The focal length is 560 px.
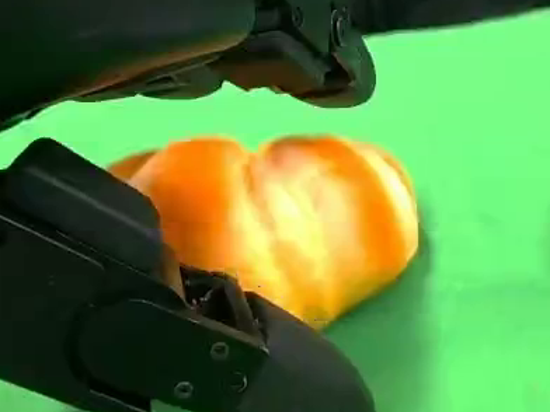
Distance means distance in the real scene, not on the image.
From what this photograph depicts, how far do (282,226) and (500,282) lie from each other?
6.8 cm

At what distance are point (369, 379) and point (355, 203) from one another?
44mm

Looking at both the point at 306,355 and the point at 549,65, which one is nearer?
the point at 306,355

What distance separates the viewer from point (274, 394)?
9.1cm

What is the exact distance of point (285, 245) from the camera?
0.443ft

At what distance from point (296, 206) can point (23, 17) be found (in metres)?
0.088

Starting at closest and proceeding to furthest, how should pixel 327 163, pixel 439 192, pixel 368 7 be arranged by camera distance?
1. pixel 327 163
2. pixel 439 192
3. pixel 368 7

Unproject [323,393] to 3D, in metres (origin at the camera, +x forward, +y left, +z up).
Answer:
(0.096, -0.008, -0.032)

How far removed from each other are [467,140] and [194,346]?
19.8 cm

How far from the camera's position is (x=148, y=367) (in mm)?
84

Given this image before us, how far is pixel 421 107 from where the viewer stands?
0.970 ft

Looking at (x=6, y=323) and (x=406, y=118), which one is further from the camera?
(x=406, y=118)

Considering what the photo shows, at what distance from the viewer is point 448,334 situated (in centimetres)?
14.4

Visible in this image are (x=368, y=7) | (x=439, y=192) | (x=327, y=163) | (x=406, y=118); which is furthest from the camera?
(x=368, y=7)

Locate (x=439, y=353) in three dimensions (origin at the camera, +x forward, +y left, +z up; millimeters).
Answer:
(139, -41, -37)

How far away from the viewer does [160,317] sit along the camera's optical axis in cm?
8.2

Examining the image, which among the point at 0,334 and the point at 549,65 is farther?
the point at 549,65

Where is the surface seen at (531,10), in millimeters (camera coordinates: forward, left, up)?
(700, -327, 251)

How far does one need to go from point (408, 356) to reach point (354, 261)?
0.090 feet

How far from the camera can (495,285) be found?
0.158 m

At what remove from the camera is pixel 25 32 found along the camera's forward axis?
61 millimetres

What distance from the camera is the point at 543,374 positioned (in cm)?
12.7

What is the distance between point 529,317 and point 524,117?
14.3cm
